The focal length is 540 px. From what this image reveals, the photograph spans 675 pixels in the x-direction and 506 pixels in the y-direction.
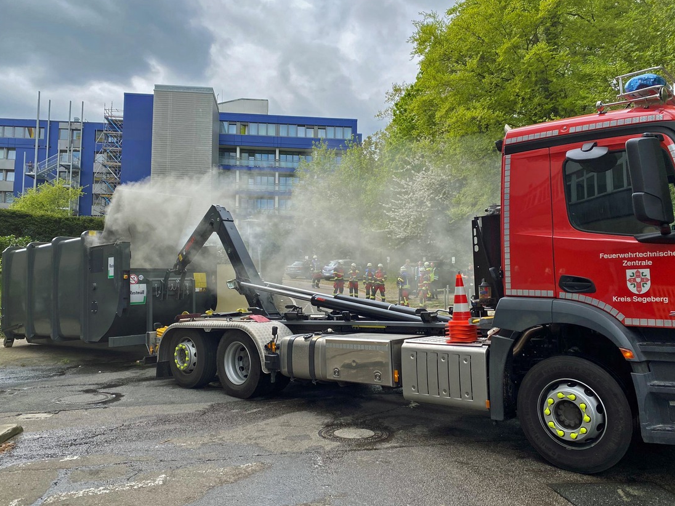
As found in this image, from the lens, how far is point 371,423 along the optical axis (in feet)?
18.5

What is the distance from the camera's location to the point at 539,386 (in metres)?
4.22

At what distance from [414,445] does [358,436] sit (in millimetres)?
592

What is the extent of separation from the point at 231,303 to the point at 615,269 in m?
8.00

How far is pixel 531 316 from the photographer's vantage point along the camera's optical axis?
14.1 ft

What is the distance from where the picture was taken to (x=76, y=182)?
61902 millimetres

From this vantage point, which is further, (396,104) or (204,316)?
(396,104)

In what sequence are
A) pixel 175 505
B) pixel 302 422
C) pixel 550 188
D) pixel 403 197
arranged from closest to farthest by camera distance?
1. pixel 175 505
2. pixel 550 188
3. pixel 302 422
4. pixel 403 197

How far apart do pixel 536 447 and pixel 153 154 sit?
51.8m

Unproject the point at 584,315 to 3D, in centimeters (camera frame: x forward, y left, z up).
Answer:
(401, -184, -47)

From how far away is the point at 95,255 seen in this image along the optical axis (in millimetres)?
9030

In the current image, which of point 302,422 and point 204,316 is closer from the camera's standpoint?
point 302,422

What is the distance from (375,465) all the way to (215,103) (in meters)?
51.3

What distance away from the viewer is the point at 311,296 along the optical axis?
729cm

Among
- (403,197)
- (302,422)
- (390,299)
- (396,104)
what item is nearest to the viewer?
(302,422)

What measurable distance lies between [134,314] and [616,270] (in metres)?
7.42

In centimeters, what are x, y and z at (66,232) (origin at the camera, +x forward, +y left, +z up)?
(2773, 1399, 103)

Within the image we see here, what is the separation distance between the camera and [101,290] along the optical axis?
29.2 ft

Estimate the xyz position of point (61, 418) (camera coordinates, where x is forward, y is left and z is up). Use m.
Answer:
(6.06, 3.11, -1.87)

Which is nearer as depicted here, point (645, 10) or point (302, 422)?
point (302, 422)

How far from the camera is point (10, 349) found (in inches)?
469

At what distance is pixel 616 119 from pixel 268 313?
528 centimetres

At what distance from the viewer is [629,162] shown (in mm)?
3704
